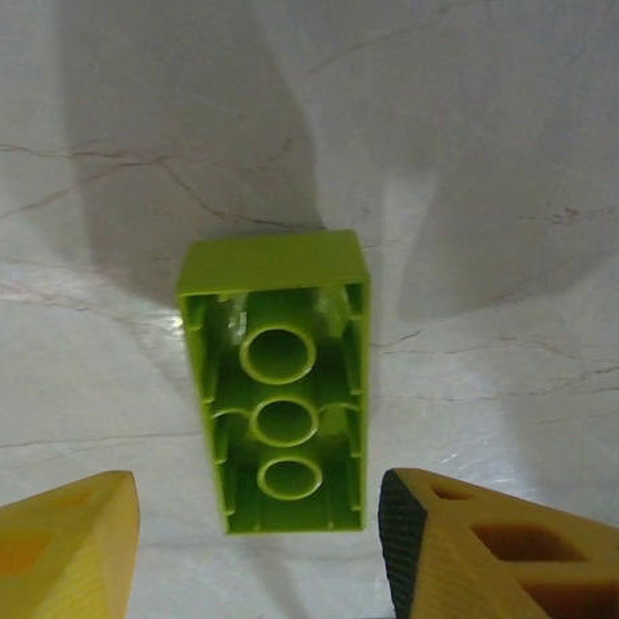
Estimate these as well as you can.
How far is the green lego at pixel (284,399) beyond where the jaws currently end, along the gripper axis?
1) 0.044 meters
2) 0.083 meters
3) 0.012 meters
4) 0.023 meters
3)
